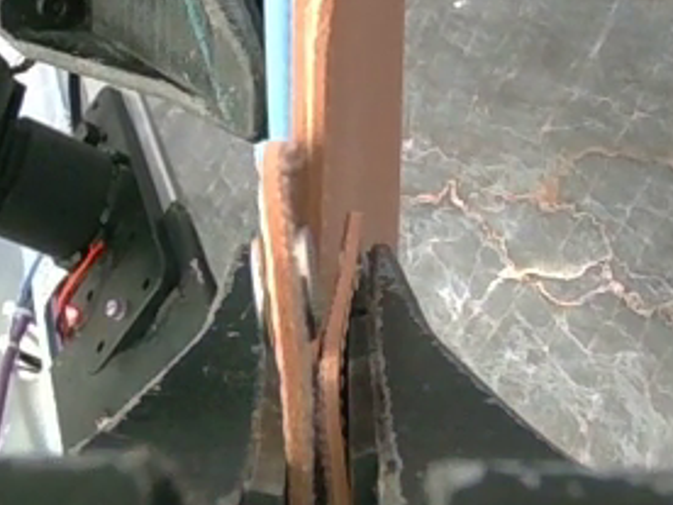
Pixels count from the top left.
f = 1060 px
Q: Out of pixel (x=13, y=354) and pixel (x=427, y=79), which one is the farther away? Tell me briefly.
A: Of pixel (x=13, y=354) and pixel (x=427, y=79), the one sitting further away is pixel (x=13, y=354).
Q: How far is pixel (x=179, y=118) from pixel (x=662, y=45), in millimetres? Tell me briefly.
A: Going straight from pixel (x=179, y=118) to pixel (x=662, y=45) covers 306 mm.
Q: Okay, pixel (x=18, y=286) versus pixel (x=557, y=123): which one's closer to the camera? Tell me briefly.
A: Of pixel (x=18, y=286) and pixel (x=557, y=123), the lower depth value goes to pixel (x=557, y=123).
